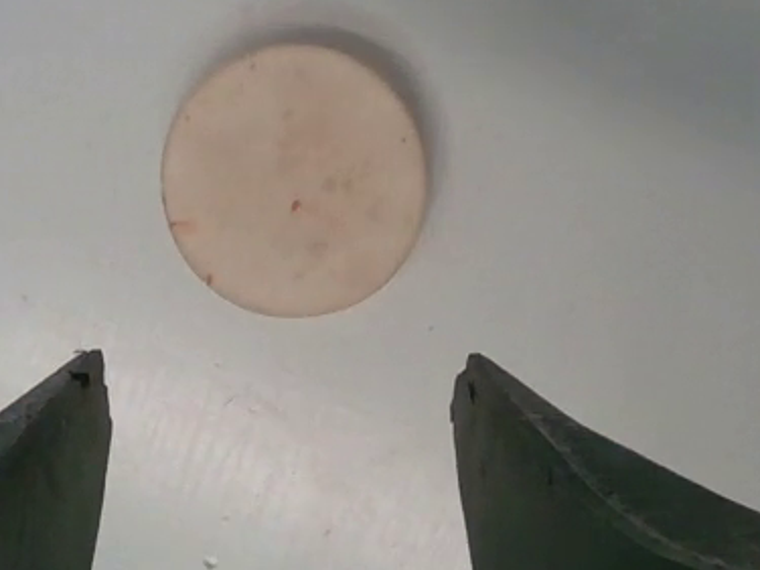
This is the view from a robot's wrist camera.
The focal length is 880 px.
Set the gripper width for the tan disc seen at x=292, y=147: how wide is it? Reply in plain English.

Just about 8.5 centimetres.

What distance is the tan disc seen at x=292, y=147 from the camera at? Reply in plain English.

Roughly 27.9 centimetres.

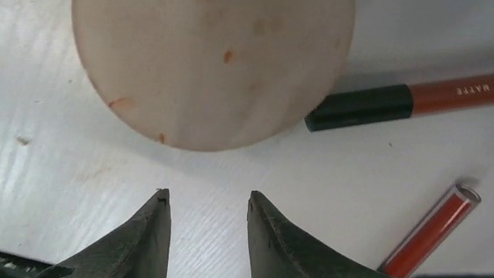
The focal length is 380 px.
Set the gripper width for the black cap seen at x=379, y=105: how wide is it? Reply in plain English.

Just about 1.3 centimetres.

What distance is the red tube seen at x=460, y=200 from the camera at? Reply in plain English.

Roughly 18.5 centimetres.

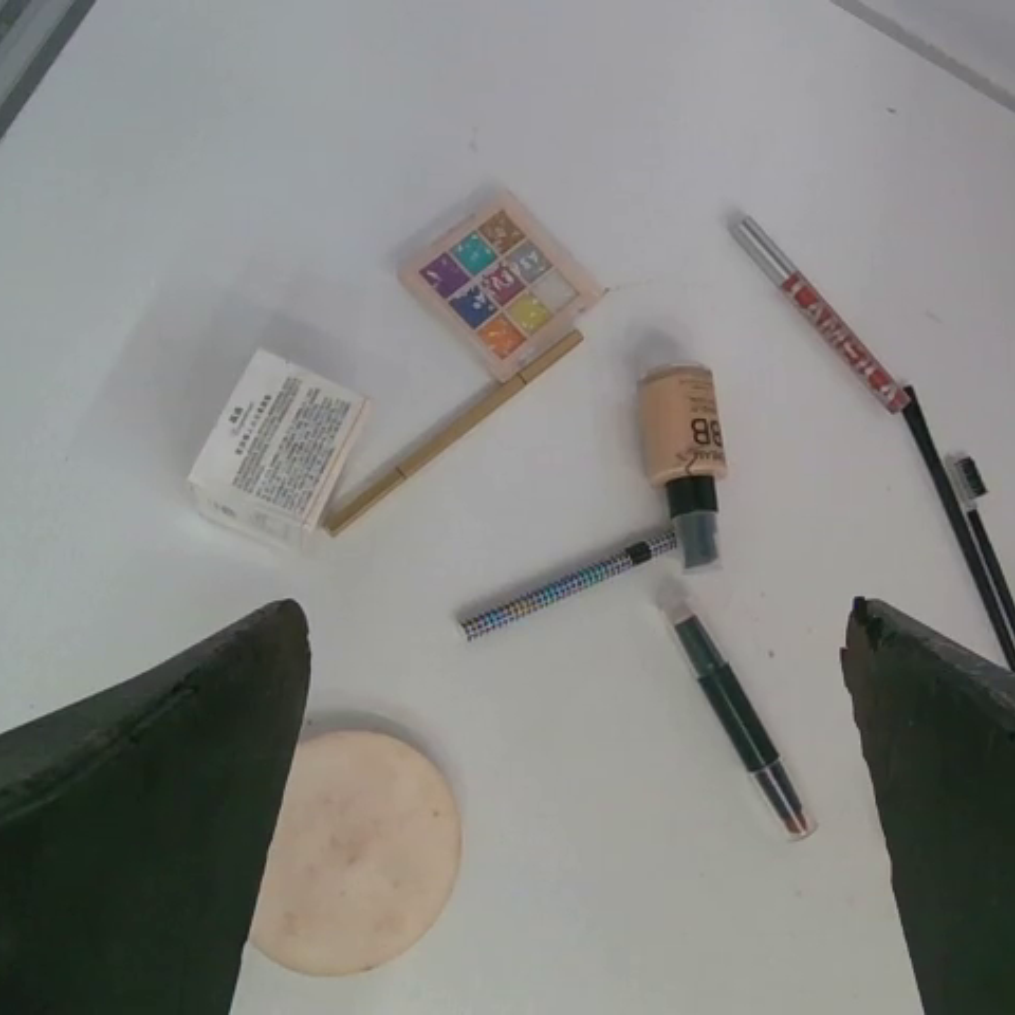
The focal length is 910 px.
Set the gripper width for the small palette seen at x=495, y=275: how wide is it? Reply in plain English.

Just about 7.3 centimetres.

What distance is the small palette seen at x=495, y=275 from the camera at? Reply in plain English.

Roughly 43.8 centimetres.

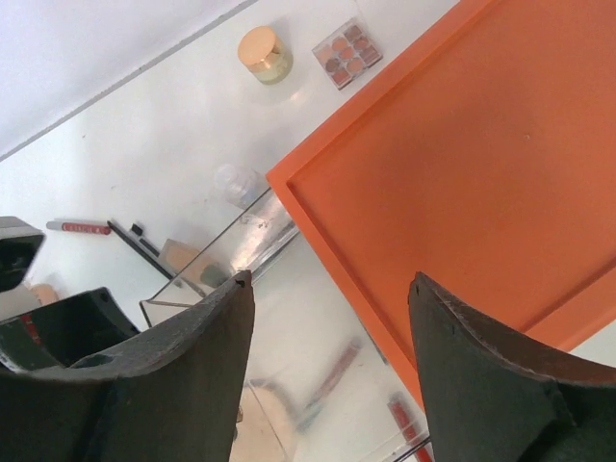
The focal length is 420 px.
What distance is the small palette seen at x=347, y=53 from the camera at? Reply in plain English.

Roughly 50.1 centimetres.

